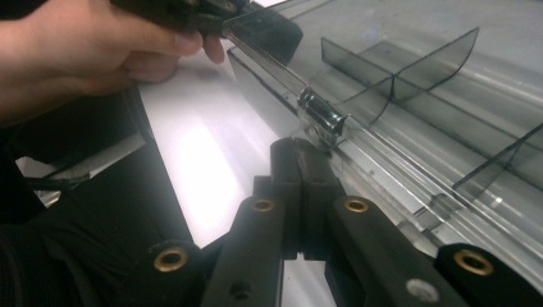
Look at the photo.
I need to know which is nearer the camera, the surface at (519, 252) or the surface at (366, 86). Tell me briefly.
The closer one is the surface at (519, 252).
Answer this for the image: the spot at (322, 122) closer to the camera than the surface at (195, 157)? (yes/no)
Yes
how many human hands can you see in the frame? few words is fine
Just one hand
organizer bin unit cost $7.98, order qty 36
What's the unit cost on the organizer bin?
The organizer bin costs $7.98 per unit.
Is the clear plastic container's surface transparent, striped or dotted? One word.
Transparent
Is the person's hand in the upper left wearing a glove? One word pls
No
